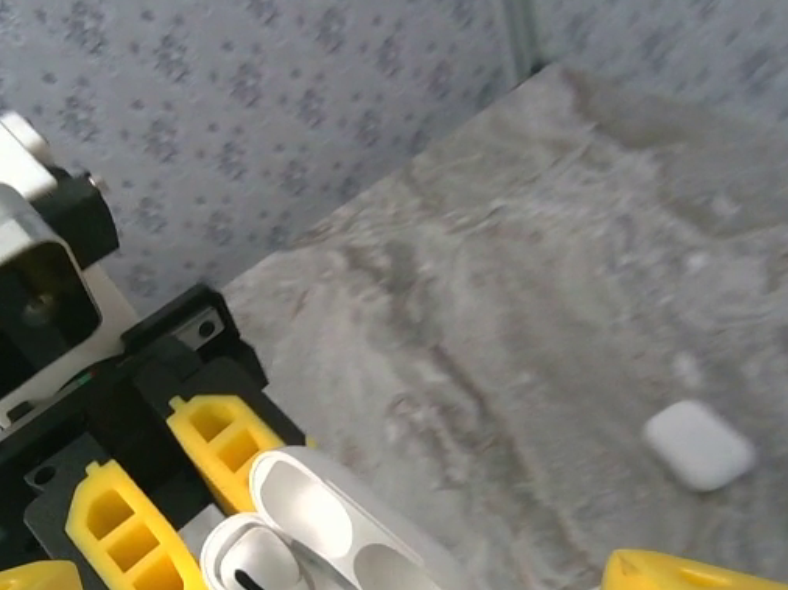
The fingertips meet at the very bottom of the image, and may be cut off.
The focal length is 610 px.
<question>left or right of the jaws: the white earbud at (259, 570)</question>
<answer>Hmm, left.</answer>
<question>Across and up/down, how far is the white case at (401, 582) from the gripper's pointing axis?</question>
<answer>The sideways and vertical offset from the gripper's axis to the white case at (401, 582) is 1.2 centimetres to the right and 2.5 centimetres down.</answer>
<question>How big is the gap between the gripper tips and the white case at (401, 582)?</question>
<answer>About 3.6 centimetres from the white case at (401, 582).</answer>
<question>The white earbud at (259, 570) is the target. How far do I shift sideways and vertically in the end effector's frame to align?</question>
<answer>It's 1.8 centimetres to the left and 2.6 centimetres down in the gripper's frame.</answer>
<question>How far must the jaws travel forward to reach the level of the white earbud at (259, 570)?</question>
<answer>About 2.8 centimetres.</answer>
